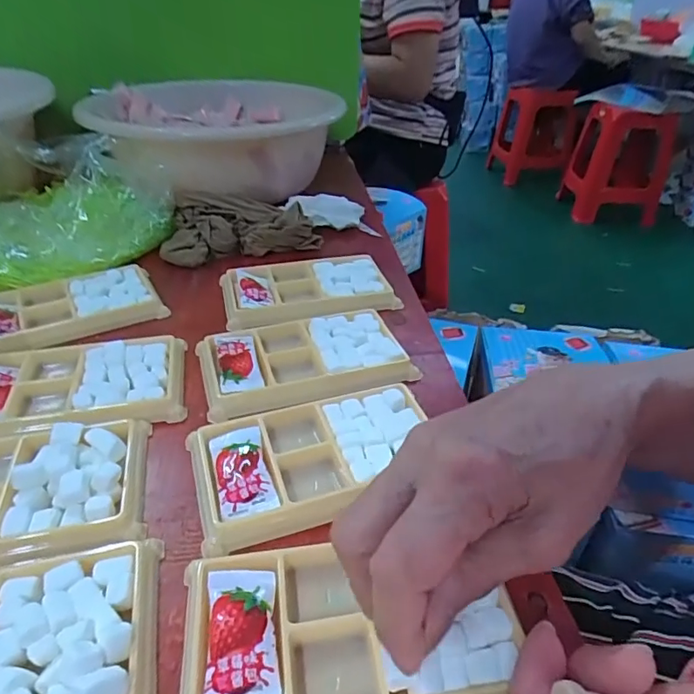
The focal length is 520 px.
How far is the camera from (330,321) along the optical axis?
1.232ft

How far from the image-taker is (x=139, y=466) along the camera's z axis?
27.0cm

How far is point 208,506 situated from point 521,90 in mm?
2620

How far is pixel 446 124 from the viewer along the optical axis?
121.8 centimetres

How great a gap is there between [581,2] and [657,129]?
69.1cm

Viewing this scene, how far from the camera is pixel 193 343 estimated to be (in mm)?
373

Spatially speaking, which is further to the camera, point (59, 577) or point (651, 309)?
point (651, 309)

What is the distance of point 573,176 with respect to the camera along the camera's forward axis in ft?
7.57

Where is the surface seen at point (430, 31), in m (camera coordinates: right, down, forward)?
(0.168, -0.636, 1.041)

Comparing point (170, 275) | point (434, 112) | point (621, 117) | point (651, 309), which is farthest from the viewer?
point (621, 117)

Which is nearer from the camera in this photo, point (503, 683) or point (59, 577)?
point (503, 683)

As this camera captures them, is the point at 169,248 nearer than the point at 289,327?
No

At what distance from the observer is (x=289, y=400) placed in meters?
0.32

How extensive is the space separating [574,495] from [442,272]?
49.37 inches

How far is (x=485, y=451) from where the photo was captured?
17.0cm

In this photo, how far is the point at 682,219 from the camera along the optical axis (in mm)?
2368

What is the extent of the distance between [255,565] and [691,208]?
2.73 m

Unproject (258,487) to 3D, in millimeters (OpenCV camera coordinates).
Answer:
(-44, 70, 257)

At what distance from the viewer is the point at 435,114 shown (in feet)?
3.87

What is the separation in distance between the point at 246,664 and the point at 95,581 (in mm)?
76

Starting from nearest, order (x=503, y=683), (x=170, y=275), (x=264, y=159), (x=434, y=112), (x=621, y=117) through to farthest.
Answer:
(x=503, y=683), (x=170, y=275), (x=264, y=159), (x=434, y=112), (x=621, y=117)

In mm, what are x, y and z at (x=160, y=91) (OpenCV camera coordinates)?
(-236, -324, 653)

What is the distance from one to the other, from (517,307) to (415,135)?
766mm
